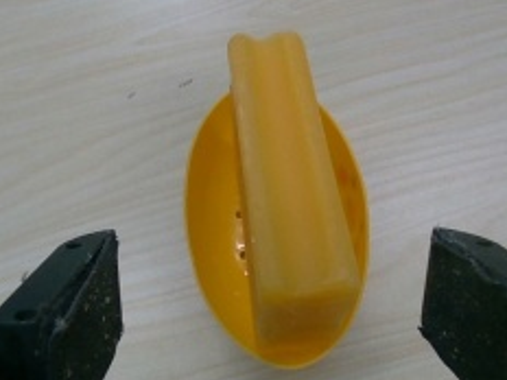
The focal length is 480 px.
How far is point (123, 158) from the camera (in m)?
0.268
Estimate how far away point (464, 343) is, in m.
0.085
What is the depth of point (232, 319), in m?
0.190
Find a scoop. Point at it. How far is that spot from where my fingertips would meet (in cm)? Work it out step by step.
Where the fingertips would meet: pixel (276, 256), depth: about 11.4 cm
Scoop: pixel (298, 267), depth: about 13.5 cm
Forward = object depth - fingertip depth = 13.5 - 11.4 = 2.1 cm
Right of the fingertips: about 0.8 cm
Down from the fingertips: about 0.5 cm
Total distance = sqrt(forward^2 + right^2 + down^2) = sqrt(2.1^2 + 0.8^2 + 0.5^2) = 2.3 cm
